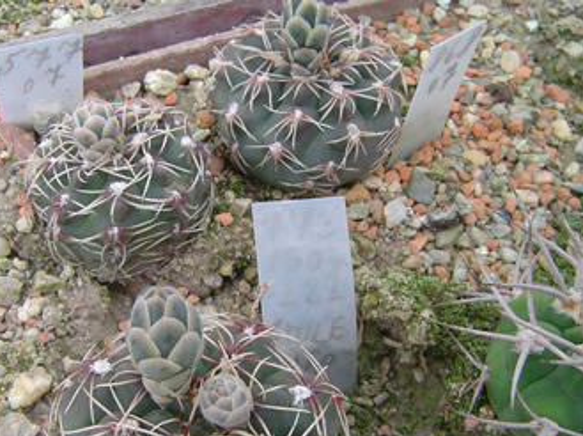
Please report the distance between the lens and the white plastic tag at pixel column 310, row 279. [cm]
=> Roughly 32.1 cm from the viewpoint.
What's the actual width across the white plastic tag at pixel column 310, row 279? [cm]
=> It measures about 2.6 cm.
